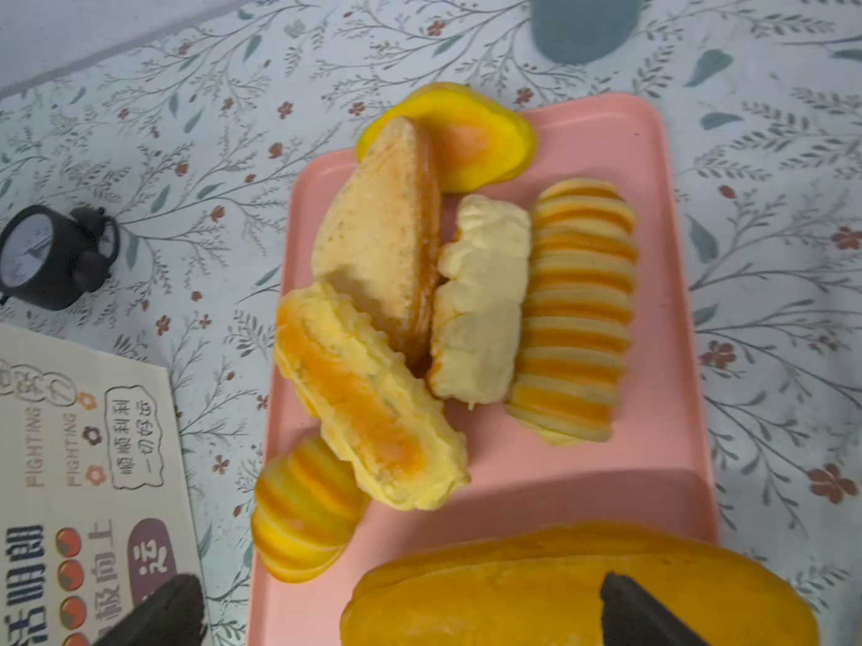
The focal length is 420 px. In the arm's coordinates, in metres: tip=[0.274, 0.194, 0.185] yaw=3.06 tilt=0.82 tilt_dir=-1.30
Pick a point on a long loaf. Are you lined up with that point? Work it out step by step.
Long loaf: at (572, 620)
Going straight down, the gripper lands at: (486, 541)
Gap right in the picture: about 0.037 m
Gap up in the picture: about -0.027 m
Picture right, in the arm's axes = (cos(yaw), sin(yaw)) = (cos(3.06), sin(3.06)) = (-0.997, 0.082)
Picture up, in the arm's axes = (-sin(yaw), cos(yaw)) = (-0.082, -0.997)
Move = gap right * picture right + gap up * picture up = 0.037 * (-0.997, 0.082) + (-0.027) * (-0.082, -0.997) = (-0.035, 0.030) m
New position = tip + move = (0.274, 0.194) + (-0.035, 0.030) = (0.239, 0.224) m
Length of the move = sqrt((-0.035)^2 + 0.030^2) = 0.046 m
Lined up (within 0.02 m)? 0.046 >= 0.02, so no
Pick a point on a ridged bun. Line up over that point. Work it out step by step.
Ridged bun: at (305, 510)
Going straight down, the gripper lands at: (486, 541)
Gap right in the picture: about -0.100 m
Gap up in the picture: about 0.014 m
Picture right, in the arm's axes = (cos(yaw), sin(yaw)) = (cos(3.06), sin(3.06)) = (-0.997, 0.082)
Picture up, in the arm's axes = (-sin(yaw), cos(yaw)) = (-0.082, -0.997)
Move = gap right * picture right + gap up * picture up = -0.100 * (-0.997, 0.082) + 0.014 * (-0.082, -0.997) = (0.099, -0.022) m
New position = tip + move = (0.274, 0.194) + (0.099, -0.022) = (0.373, 0.172) m
Length of the move = sqrt(0.099^2 + (-0.022)^2) = 0.101 m
Lined up before the move (within 0.02 m)? 0.101 >= 0.02, so no
